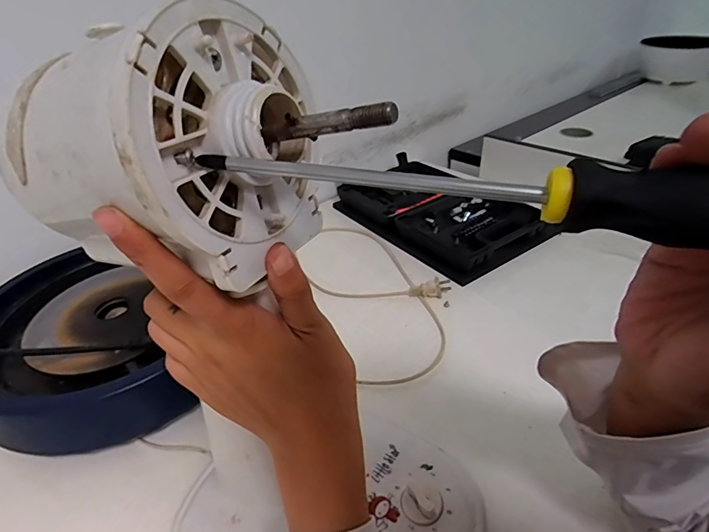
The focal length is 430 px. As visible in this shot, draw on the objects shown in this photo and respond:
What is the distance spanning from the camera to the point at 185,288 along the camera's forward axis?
184 millimetres

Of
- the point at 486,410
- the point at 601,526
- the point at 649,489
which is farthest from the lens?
the point at 486,410

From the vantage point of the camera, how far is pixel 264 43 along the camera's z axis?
0.188 m

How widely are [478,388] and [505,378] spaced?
0.036m

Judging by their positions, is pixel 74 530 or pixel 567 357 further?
pixel 74 530

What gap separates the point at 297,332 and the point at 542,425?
32.8cm

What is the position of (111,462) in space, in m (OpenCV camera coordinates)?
(-0.229, 0.185, 0.406)

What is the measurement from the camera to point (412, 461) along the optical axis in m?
0.349

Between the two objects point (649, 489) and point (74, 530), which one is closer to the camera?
point (649, 489)

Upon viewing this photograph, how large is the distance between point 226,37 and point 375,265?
1.720 ft

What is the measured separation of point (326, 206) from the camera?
2.813 feet

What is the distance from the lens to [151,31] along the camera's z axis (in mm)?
143

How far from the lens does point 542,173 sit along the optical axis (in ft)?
2.819

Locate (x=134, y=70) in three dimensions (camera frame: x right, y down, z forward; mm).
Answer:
(-71, -63, 139)

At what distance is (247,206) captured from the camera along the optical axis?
18.3 centimetres

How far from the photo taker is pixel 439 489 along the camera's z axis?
0.326 meters

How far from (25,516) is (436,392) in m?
0.387

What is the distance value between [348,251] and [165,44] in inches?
22.00

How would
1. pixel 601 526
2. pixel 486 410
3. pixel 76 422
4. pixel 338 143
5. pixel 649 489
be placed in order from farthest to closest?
pixel 338 143 > pixel 486 410 > pixel 76 422 > pixel 601 526 > pixel 649 489

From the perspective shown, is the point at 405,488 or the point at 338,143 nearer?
the point at 405,488

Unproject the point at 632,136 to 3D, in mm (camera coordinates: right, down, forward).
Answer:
(696, -324, 1075)

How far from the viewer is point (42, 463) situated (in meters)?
0.394

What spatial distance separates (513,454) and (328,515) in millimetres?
262
